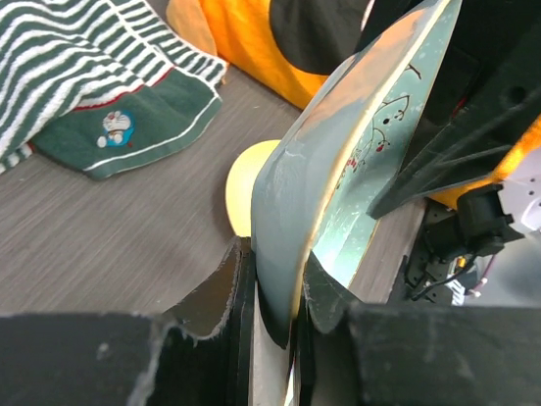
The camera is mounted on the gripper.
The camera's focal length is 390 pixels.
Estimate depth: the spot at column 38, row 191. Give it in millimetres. 395 millimetres.
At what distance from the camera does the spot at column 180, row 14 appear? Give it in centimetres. 53.1 centimetres.
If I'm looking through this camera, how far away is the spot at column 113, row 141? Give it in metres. 0.431 metres.
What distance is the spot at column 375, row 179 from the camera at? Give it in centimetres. 21.2 centimetres.
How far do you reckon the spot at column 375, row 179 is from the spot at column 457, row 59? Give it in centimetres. 7.4 centimetres.
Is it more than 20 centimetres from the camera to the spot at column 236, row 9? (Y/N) Y.
